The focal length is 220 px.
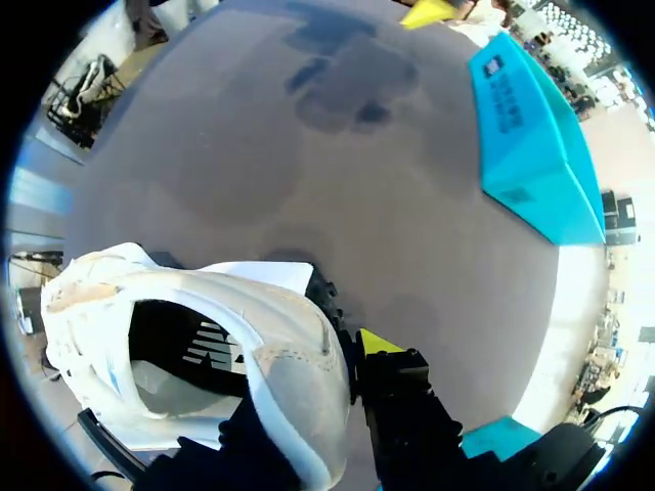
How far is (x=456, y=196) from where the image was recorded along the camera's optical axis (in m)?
0.24

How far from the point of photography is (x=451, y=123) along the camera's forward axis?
247mm

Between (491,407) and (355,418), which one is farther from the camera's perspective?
(491,407)

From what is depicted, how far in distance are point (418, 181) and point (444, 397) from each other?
0.968 feet

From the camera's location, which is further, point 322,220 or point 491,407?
point 491,407

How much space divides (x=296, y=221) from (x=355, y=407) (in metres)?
0.22

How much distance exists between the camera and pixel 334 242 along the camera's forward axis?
207 mm

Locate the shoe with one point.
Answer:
[206,338]

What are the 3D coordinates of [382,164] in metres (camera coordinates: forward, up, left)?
(0.220, 0.096, -0.044)

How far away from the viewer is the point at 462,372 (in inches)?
9.28

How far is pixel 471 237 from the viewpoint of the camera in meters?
0.24

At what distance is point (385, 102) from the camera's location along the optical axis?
225 millimetres

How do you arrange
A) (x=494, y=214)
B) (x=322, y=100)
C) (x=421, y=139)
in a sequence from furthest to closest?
(x=494, y=214), (x=421, y=139), (x=322, y=100)

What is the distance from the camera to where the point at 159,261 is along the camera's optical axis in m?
0.17

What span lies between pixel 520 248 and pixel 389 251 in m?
0.25

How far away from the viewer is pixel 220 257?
0.18 m

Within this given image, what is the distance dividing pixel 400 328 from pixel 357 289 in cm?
6.7

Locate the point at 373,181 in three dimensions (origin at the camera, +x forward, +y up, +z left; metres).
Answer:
(0.217, 0.074, -0.033)
